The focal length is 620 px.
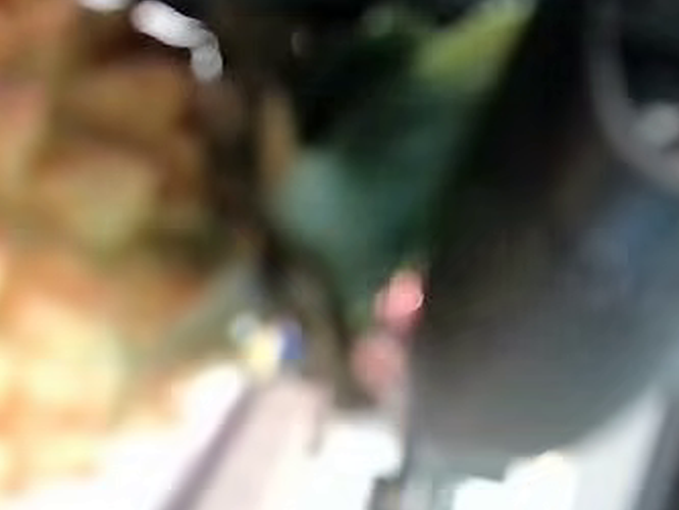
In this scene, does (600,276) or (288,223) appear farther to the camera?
(288,223)

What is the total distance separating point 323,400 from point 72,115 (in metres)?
0.06

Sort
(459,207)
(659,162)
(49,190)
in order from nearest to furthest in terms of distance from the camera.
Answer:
1. (659,162)
2. (459,207)
3. (49,190)

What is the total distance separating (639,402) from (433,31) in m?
0.05

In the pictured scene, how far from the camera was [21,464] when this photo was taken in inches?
3.70

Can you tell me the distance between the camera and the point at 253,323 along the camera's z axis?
99 millimetres

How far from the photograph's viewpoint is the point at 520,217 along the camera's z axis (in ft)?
0.19

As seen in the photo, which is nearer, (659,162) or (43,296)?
(659,162)

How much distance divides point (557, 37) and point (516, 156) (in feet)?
0.04

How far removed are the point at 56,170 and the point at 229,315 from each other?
0.03m

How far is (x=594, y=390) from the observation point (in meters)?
0.07

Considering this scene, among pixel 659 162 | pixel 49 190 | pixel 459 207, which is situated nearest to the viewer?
pixel 659 162

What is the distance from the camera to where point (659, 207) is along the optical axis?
0.04 metres

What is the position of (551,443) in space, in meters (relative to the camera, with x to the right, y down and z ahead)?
(0.025, 0.022, 0.073)

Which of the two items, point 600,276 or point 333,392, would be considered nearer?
point 600,276

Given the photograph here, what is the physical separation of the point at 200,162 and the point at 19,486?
5.3 cm

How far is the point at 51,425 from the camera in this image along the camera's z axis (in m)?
0.10

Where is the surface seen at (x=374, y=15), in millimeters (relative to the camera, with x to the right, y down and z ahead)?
(4, -30, 77)

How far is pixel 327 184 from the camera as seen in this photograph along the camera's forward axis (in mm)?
87

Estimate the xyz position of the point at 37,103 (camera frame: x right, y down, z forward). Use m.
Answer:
(-0.042, -0.022, 0.091)

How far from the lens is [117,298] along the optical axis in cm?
9.8

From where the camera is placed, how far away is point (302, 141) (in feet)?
0.29

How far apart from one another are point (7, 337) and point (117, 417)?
0.76 inches
